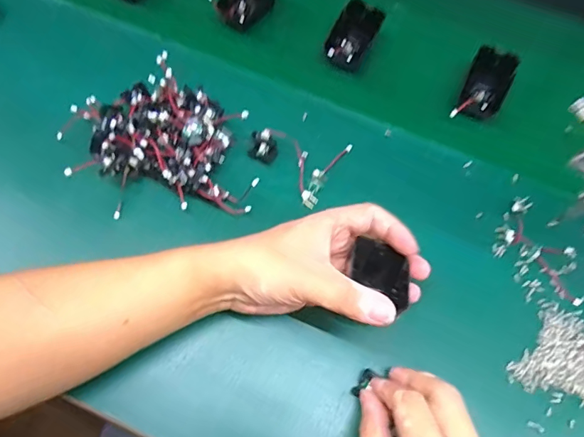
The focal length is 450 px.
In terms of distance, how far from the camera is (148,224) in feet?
1.382

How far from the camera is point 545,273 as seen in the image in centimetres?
41.5

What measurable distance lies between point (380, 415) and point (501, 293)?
166 millimetres

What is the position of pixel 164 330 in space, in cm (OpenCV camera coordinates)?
(-9.5, 8.3, 33.4)

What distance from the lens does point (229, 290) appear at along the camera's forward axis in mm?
331

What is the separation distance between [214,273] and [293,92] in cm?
23.7

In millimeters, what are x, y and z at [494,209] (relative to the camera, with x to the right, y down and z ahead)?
(193, -9, 437)

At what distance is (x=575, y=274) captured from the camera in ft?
1.369

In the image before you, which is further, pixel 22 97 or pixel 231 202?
pixel 22 97

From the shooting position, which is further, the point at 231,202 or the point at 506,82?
the point at 506,82

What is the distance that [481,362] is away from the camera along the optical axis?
0.385 m

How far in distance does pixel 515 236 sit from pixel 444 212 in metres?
0.067

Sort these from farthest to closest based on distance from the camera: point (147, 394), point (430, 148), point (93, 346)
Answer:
point (430, 148) → point (147, 394) → point (93, 346)

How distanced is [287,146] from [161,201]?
0.129m

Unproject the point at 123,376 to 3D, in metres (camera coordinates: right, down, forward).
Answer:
(-0.136, 0.127, 0.361)

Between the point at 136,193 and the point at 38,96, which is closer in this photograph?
the point at 136,193

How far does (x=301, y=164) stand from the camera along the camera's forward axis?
1.423 ft

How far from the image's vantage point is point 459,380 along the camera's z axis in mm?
378

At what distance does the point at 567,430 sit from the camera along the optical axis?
14.45 inches

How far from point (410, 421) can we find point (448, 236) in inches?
7.55

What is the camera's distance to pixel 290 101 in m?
0.472

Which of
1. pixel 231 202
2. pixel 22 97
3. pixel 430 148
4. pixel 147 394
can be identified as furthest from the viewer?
pixel 22 97

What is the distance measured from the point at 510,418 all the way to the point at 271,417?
7.66 inches
